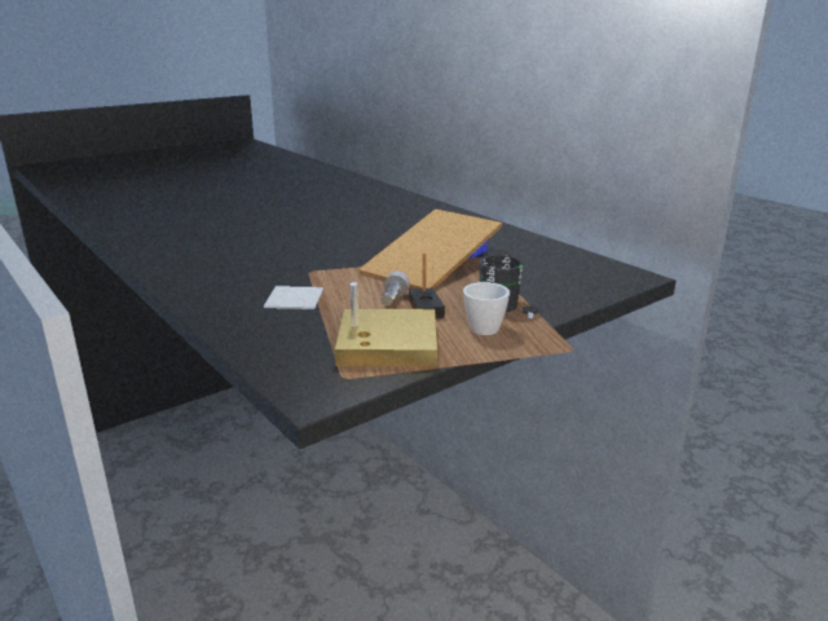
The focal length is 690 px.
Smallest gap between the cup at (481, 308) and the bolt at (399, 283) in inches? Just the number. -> 4.5
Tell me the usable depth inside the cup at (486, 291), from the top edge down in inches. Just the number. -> 2.0
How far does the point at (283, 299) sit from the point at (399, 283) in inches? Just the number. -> 7.1
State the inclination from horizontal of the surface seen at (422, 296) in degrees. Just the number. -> 1
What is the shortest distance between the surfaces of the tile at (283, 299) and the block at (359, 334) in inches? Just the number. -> 2.9
